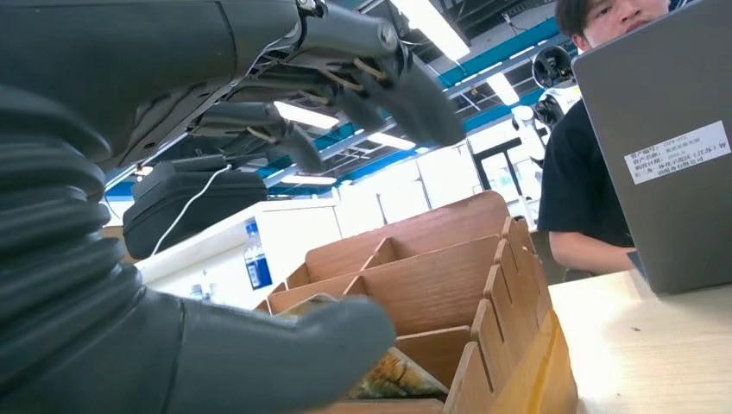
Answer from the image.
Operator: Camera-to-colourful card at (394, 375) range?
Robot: It's roughly 0.135 meters from the lens.
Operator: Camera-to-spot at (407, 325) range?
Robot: It's roughly 0.236 meters from the lens.
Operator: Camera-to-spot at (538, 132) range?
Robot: It's roughly 1.793 meters from the lens.
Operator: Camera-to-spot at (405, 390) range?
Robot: It's roughly 0.134 meters from the lens.
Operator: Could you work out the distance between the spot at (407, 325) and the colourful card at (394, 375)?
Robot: Best guess: 0.104 meters.
